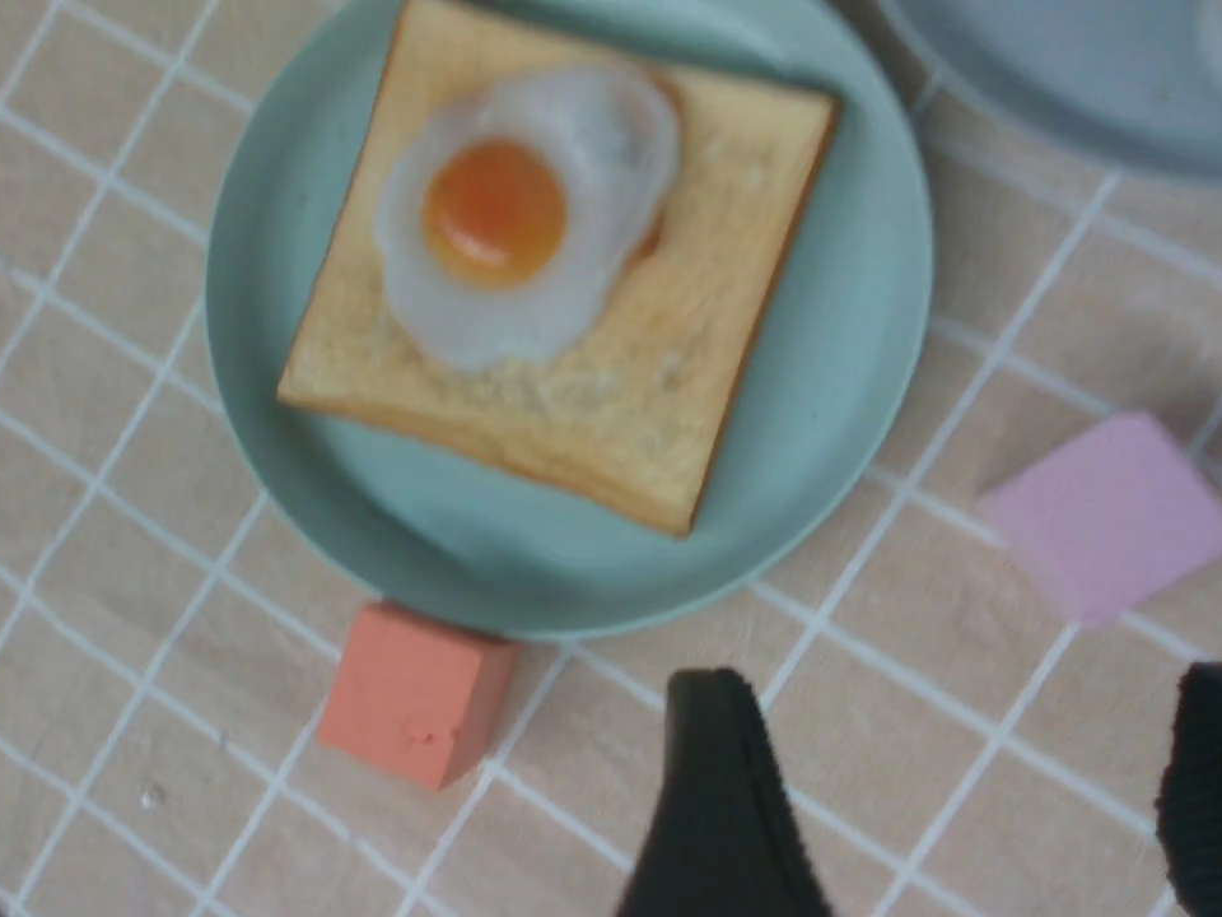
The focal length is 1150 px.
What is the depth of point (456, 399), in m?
0.296
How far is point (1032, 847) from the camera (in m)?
0.272
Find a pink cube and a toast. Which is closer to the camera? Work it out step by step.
Pink cube: at (1110, 517), depth ≈ 24.1 cm
Toast: at (601, 422), depth ≈ 28.6 cm
Compare the depths: 24.1 < 28.6
Closer: pink cube
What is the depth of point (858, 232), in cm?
28.6
